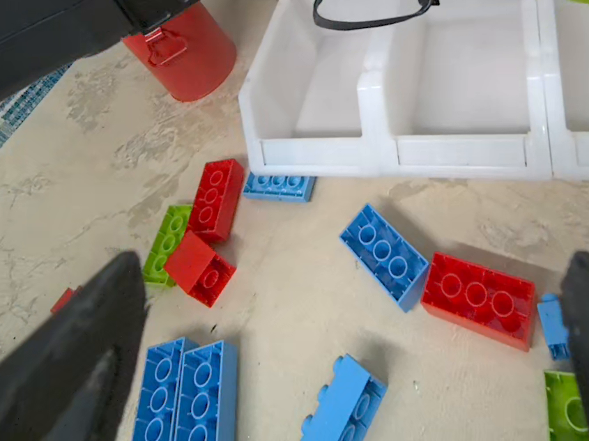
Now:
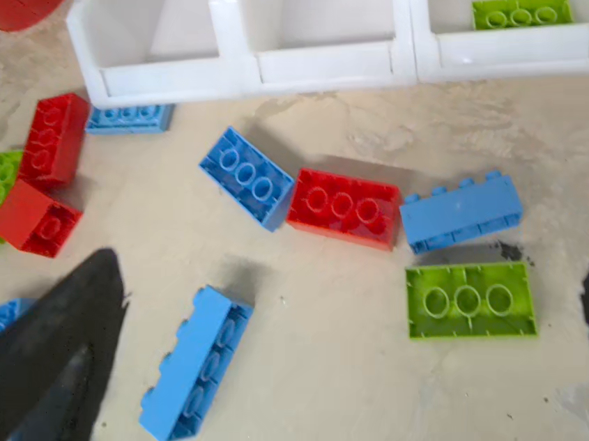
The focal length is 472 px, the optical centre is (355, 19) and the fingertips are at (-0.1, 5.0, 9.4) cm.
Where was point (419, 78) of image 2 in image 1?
[554, 174]
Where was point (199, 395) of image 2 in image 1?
out of view
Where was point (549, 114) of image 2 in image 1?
out of view
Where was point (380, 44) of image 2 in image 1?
[514, 137]
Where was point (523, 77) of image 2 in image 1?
out of view
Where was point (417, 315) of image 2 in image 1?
[558, 425]
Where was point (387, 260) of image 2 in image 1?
[522, 361]
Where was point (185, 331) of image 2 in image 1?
[326, 396]
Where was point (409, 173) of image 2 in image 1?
[545, 272]
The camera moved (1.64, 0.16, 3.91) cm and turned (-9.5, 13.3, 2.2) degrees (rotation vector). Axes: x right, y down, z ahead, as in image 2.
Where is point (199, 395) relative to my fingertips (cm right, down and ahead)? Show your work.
Match in image 1: out of view, so can't triangulate
Depth: about 24.8 cm
Right of the camera: about -8.2 cm
Down from the camera: about 18.6 cm
From the fingertips = (right, down, depth) - fingertips = (-8.2, 18.6, 24.8) - (-0.1, 5.0, 9.4) = (-8.1, 13.6, 15.4) cm
Would the fingertips close on that exact spot? no
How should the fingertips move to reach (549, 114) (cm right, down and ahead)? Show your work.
Match in image 1: out of view, so can't triangulate
Depth: about 30.3 cm
Right of the camera: about 12.5 cm
Down from the camera: about 5.7 cm
From the fingertips = (right, down, depth) - fingertips = (12.5, 5.7, 30.3) - (-0.1, 5.0, 9.4) = (12.6, 0.7, 20.9) cm
Would the fingertips close on that exact spot? no
